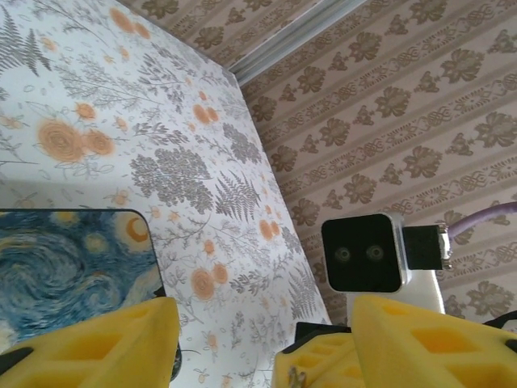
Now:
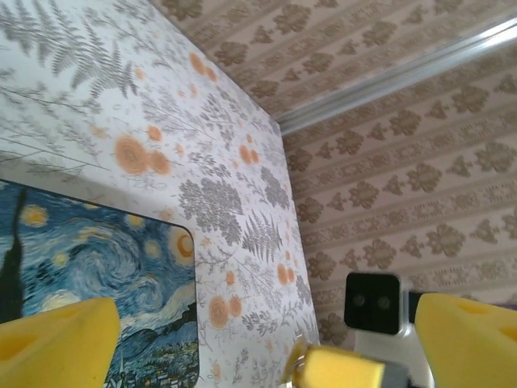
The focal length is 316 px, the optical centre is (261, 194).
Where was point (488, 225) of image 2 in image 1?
[462, 138]
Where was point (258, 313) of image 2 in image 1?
[247, 274]
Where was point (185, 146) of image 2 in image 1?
[127, 118]
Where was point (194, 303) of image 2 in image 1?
[161, 288]
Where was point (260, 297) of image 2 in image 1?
[246, 258]
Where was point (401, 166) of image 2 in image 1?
[369, 94]
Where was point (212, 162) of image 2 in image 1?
[164, 130]
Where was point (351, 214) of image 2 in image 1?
[326, 154]
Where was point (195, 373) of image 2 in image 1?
[177, 359]
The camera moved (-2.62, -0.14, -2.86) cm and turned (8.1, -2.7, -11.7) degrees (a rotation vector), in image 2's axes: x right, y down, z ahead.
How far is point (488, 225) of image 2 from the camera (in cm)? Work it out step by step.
Match in image 1: (462, 138)
Lens distortion: small
Corrected for the turn = (462, 138) rotated by (-8.1, 2.7, 11.7) degrees = (485, 226)
Parallax in x = 485 - 488 = -3 px, too small to triangulate
Depth by eye ~ 61.0 cm
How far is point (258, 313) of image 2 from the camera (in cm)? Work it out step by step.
Match in image 1: (247, 274)
Lens distortion: small
Corrected for the turn = (247, 274) rotated by (-8.1, 2.7, 11.7) degrees = (240, 320)
Parallax in x = 240 - 258 = -18 px
Pixels from centre = 240 - 261 = -21 px
Depth = (focal length * move right - pixels from centre * move ahead) / parallax = (316 * (-2.62) - (-21) * (-2.86)) / (-18) = (-827.92 - 60.06) / (-18) = -887.98 / (-18) = 49.3 cm
